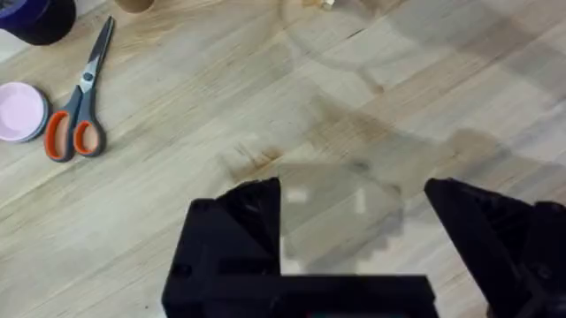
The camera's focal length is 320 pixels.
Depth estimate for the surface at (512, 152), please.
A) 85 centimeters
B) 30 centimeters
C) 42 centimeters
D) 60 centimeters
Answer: C)
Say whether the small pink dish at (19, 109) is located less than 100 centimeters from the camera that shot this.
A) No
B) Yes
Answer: B)
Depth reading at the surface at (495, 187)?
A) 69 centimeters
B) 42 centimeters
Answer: B)
